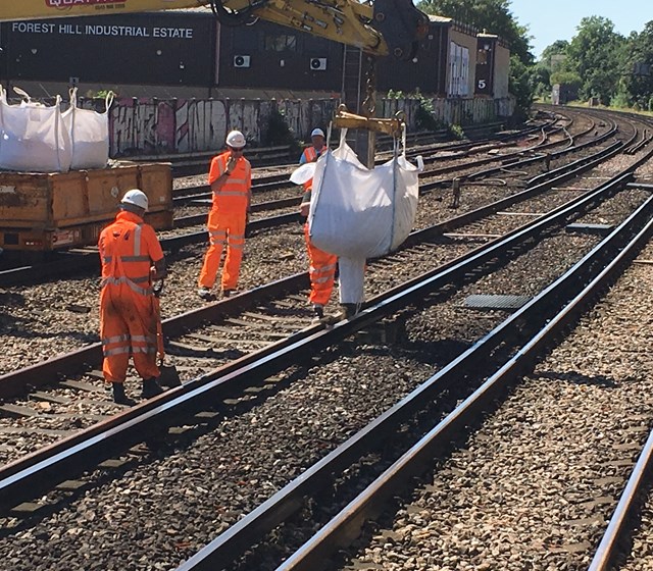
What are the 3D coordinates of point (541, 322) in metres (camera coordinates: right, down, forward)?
(2.17, 0.38, 12.22)

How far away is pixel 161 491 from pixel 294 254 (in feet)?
30.1

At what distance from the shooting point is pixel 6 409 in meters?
8.41

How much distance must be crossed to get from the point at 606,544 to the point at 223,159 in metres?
7.28

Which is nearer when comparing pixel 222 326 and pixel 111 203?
pixel 222 326

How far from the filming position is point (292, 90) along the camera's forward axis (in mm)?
49812

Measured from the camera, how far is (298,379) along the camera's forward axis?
9.55 meters

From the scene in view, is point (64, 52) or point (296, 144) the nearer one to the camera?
point (296, 144)

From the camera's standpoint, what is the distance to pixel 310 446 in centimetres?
787

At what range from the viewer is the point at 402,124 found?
11305 mm

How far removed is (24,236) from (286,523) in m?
7.87

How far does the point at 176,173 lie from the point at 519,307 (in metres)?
16.3

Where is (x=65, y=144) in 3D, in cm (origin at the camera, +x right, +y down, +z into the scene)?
(-298, -162, 1384)

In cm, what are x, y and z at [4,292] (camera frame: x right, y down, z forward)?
(-336, 7, 1260)

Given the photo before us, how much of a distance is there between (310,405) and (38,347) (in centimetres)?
287

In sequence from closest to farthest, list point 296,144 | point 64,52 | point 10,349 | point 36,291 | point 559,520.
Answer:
point 559,520
point 10,349
point 36,291
point 296,144
point 64,52

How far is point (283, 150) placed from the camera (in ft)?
118

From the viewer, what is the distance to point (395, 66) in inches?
2308

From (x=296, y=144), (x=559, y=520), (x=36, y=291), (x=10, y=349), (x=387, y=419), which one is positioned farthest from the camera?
(x=296, y=144)

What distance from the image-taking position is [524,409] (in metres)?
8.99

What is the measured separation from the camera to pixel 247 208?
12625 mm

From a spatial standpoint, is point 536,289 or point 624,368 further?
point 536,289

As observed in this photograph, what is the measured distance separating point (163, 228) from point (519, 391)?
299 inches
